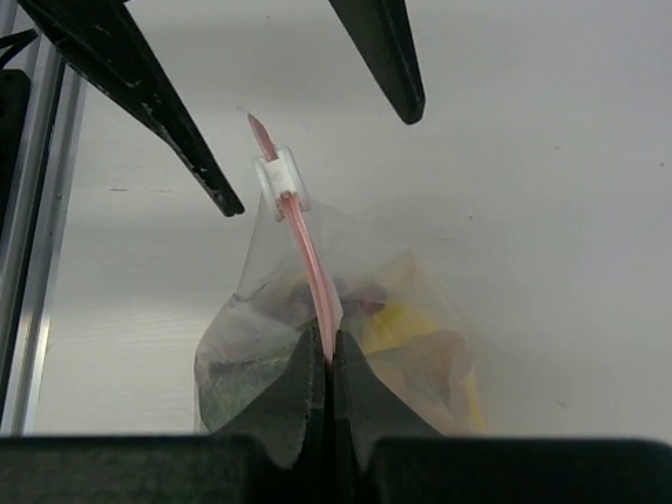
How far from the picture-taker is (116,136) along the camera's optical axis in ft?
1.574

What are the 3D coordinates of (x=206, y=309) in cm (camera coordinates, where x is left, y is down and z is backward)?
(10.2, 4.6, -42.3)

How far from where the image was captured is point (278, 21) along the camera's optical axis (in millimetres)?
528

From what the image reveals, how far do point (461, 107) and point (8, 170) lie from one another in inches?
15.70

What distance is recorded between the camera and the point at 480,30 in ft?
1.718

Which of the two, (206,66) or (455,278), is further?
(206,66)

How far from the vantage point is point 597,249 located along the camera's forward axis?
442 millimetres

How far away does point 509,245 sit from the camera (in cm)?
44.3

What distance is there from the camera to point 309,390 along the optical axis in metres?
0.099

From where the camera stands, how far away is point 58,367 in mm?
406

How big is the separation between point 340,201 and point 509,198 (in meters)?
0.144

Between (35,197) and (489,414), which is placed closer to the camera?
(489,414)

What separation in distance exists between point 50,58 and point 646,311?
22.55 inches

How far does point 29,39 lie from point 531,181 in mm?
461

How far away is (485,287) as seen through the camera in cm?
43.0

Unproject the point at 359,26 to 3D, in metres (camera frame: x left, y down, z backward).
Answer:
(-0.007, -0.064, -0.154)

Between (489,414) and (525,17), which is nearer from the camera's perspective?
(489,414)
